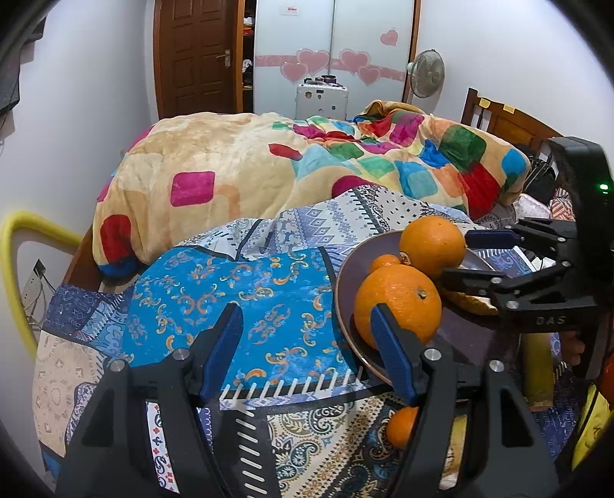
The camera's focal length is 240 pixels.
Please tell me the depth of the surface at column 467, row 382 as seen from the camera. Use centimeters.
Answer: 5.7 centimeters
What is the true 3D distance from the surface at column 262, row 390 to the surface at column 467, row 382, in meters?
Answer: 0.137 meters
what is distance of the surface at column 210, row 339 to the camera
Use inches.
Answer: 3.3 inches
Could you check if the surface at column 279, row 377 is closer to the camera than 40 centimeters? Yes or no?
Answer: yes
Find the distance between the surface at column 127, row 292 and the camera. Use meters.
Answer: 0.378 meters
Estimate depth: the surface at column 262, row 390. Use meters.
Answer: 0.146 meters
